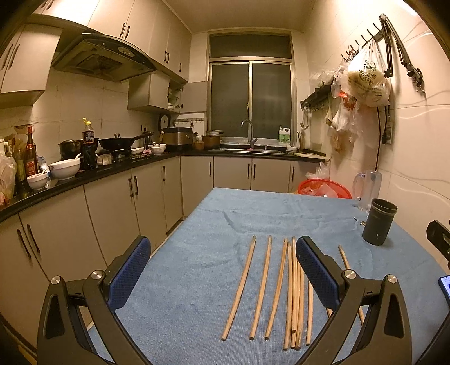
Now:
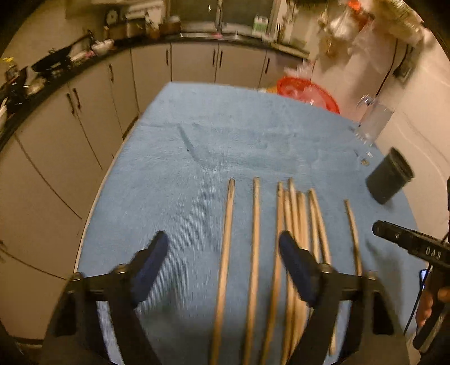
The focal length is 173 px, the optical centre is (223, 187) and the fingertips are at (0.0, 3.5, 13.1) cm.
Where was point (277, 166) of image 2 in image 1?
[286, 232]
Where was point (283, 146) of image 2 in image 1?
[292, 223]
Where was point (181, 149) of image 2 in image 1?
[224, 223]
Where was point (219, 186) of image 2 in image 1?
[246, 240]
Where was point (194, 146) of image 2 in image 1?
[232, 222]
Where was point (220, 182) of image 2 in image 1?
[248, 238]
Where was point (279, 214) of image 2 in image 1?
[284, 253]
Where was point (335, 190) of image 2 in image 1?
[330, 242]
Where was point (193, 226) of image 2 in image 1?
[229, 255]
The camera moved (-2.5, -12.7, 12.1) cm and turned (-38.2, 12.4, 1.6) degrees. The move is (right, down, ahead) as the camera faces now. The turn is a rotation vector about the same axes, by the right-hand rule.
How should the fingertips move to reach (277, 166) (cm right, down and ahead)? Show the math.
In image 1: (286, 232)
Lens distortion: too large to triangulate
Estimated depth ~ 25.6 cm
Right of the camera ~ 8.2 cm
Down from the camera ~ -3.2 cm
Offset = (right, down, depth) - fingertips = (8.2, -3.2, 25.6) - (0.0, 3.5, 13.1) = (8.2, -6.7, 12.5) cm
Between the fingers? no
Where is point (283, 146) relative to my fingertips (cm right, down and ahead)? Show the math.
In image 1: (292, 223)
Lens distortion: too large to triangulate
Estimated depth ~ 28.9 cm
Right of the camera ~ 10.7 cm
Down from the camera ~ -7.2 cm
Offset = (right, down, depth) - fingertips = (10.7, -7.2, 28.9) - (0.0, 3.5, 13.1) = (10.7, -10.7, 15.8) cm
Between the fingers? no
